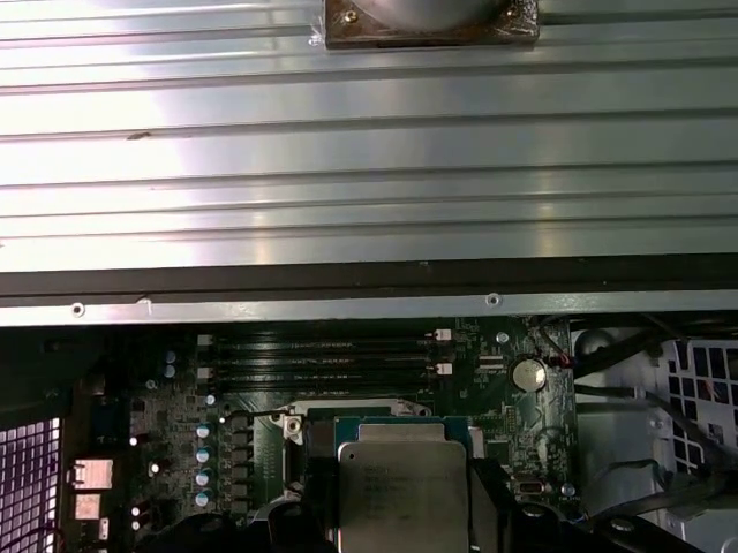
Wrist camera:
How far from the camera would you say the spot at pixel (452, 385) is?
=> Its depth is about 0.290 m.
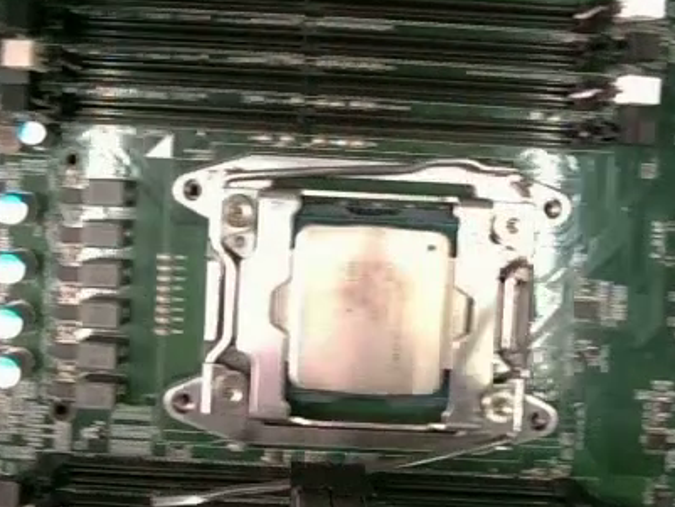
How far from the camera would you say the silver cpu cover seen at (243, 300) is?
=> Its depth is about 0.169 m.
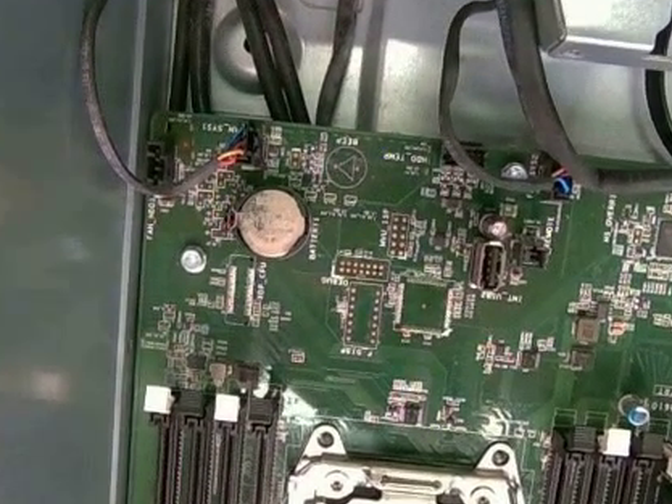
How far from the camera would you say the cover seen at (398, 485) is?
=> Its depth is about 0.193 m.
